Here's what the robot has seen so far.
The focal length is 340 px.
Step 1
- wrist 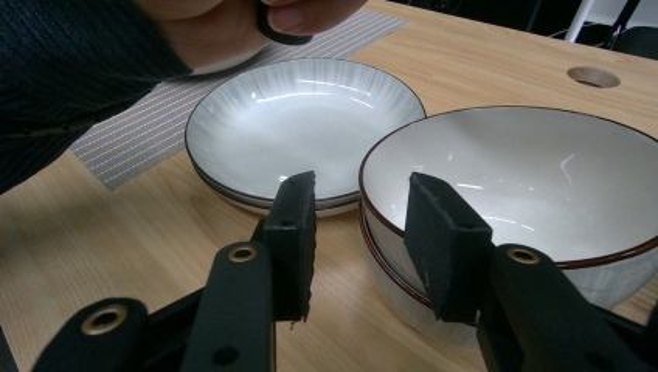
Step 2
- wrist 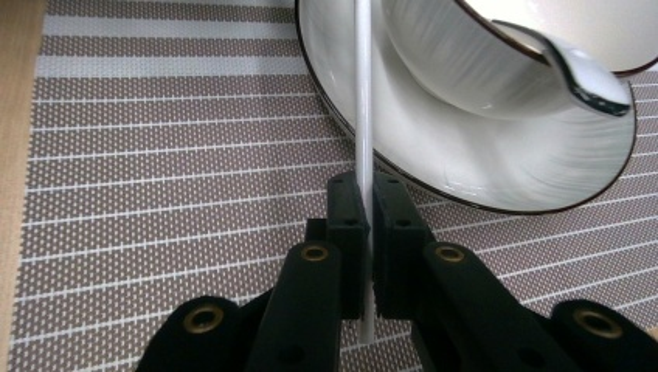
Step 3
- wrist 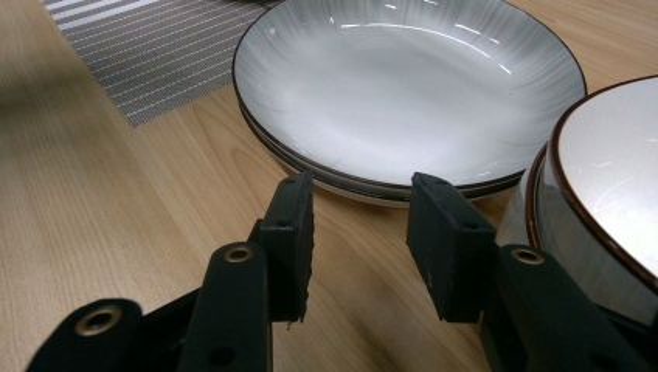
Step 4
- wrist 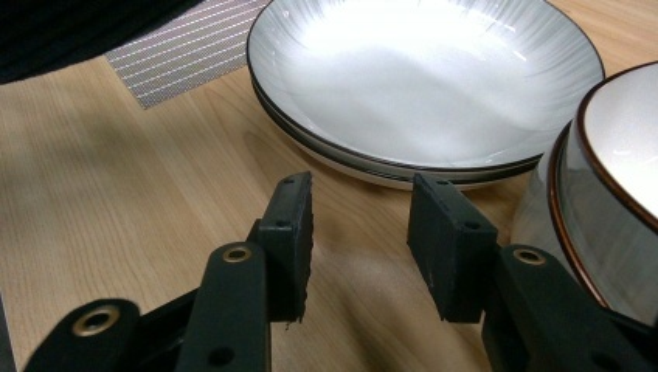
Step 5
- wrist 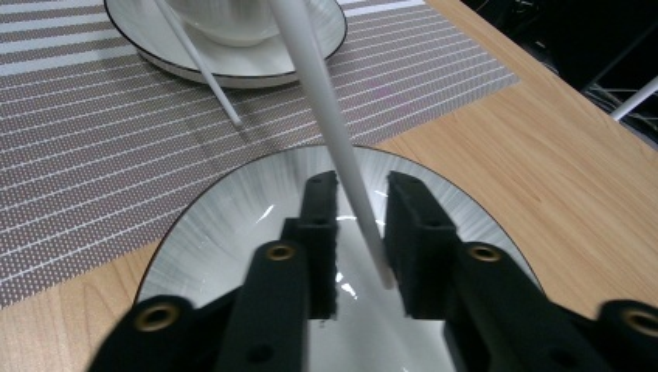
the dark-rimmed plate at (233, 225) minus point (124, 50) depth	-0.087 m.
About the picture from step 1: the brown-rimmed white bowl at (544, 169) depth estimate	0.160 m.
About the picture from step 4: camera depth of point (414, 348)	0.126 m.
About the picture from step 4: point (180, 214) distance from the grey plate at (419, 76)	0.157 m.
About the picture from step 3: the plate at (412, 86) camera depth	0.211 m.
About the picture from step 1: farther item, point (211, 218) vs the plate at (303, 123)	The plate at (303, 123).
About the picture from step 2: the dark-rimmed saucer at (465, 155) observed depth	0.164 m.
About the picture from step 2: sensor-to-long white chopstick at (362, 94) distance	0.090 m.
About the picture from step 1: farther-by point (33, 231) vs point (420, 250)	0.145 m.
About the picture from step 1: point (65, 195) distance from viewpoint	0.260 m.
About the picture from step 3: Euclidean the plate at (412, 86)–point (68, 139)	0.210 m.
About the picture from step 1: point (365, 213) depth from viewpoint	0.138 m.
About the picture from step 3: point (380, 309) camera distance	0.138 m.
